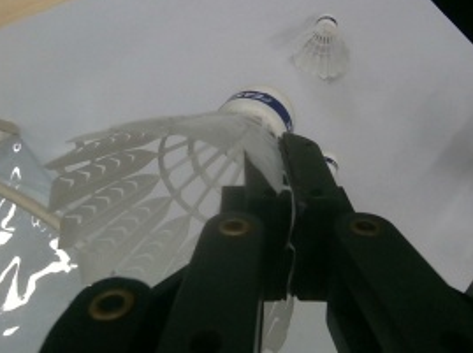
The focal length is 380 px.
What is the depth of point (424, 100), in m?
0.483
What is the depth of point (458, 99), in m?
0.500
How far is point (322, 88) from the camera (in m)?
0.443
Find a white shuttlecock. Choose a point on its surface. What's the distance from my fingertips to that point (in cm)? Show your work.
Where the fingertips would meet: pixel (273, 167), depth: about 11.4 cm
White shuttlecock: pixel (322, 53), depth: about 45.7 cm
Ahead = object depth - fingertip depth = 45.7 - 11.4 = 34.3 cm
Right of the fingertips: about 8.8 cm
Down from the fingertips: about -11.4 cm
Distance = sqrt(ahead^2 + right^2 + down^2) = sqrt(34.3^2 + 8.8^2 + (-11.4)^2) = 37.2 cm
